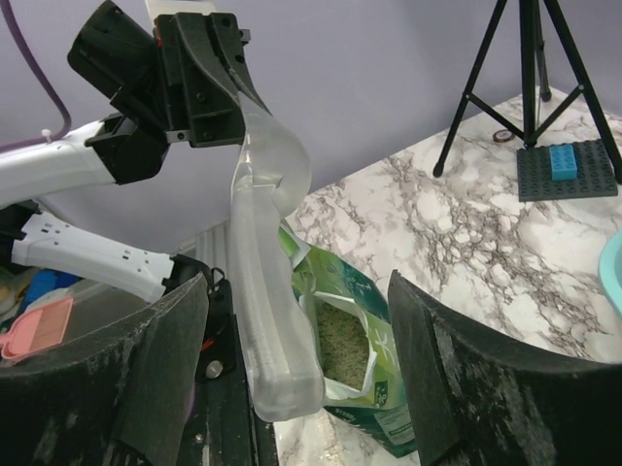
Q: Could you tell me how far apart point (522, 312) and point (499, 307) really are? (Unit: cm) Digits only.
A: 2.8
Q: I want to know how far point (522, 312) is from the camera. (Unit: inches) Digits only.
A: 19.1
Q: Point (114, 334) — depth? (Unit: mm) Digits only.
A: 90
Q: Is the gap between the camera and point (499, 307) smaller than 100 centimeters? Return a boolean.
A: True
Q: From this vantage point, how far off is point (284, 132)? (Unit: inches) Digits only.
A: 8.3
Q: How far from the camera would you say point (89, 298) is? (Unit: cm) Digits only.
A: 88.6
